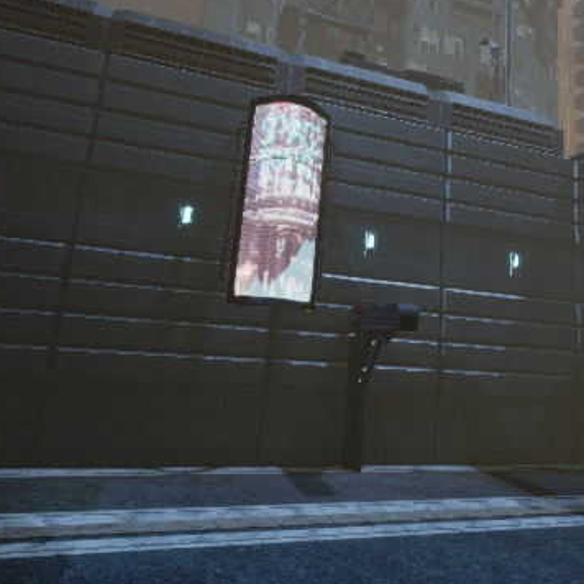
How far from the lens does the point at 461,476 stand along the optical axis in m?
16.7

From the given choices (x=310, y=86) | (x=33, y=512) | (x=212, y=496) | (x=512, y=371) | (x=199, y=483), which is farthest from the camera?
(x=512, y=371)

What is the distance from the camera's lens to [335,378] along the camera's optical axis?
56.5 ft

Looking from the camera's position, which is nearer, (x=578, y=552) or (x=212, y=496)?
(x=578, y=552)

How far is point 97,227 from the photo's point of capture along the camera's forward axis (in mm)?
15918

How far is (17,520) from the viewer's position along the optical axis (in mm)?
11453

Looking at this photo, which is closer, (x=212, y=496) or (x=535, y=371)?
(x=212, y=496)

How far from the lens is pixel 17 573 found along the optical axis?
363 inches

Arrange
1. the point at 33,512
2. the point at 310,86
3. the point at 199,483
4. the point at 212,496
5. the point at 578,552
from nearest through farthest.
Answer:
1. the point at 578,552
2. the point at 33,512
3. the point at 212,496
4. the point at 199,483
5. the point at 310,86

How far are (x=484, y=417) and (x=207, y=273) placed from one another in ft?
35.8

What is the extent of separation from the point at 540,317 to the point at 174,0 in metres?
61.8

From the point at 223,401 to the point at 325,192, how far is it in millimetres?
7312

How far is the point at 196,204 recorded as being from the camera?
1663 cm

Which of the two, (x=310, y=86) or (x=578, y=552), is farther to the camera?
(x=310, y=86)

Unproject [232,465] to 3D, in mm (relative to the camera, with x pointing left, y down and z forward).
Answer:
(1657, 4995, 16690)

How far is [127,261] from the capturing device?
52.1 feet

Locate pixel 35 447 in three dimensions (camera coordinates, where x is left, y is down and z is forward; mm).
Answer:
(6731, 3980, 15539)

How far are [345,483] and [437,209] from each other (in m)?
9.62

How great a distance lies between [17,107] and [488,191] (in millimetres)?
15809

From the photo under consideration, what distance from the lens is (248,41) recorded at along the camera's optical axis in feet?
59.0

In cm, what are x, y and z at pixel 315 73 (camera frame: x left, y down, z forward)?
(-89, -797, 1814)

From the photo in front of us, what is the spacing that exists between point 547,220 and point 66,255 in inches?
671

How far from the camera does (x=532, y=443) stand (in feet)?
62.8
